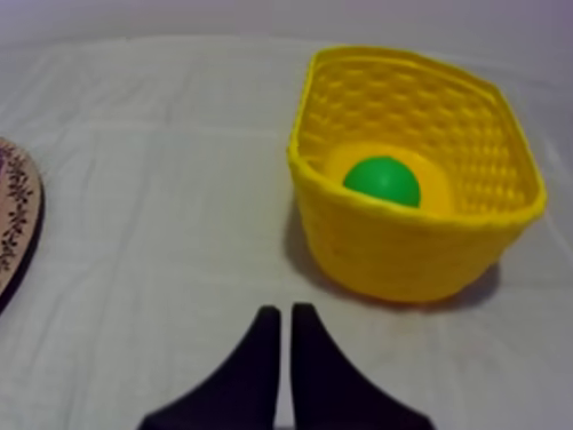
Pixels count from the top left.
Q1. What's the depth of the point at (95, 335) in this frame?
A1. 27.5cm

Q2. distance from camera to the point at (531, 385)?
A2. 27.3cm

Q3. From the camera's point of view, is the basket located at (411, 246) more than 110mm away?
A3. yes

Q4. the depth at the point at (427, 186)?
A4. 41.4cm

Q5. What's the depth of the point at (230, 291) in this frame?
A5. 31.4cm

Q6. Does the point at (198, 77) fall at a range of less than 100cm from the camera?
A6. yes

